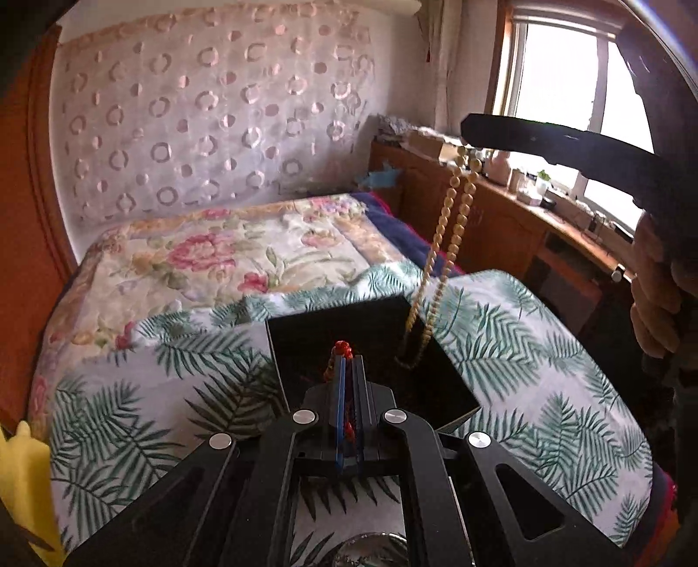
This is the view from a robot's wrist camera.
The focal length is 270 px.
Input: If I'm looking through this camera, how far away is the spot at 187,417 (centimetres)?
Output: 18.2 centimetres
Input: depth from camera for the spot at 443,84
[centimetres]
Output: 145.3 centimetres
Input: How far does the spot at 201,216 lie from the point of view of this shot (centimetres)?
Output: 106.5 centimetres
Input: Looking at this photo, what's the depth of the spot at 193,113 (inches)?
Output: 47.3 inches
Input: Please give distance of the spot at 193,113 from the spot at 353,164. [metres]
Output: 1.285 metres
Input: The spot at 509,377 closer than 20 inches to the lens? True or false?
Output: True
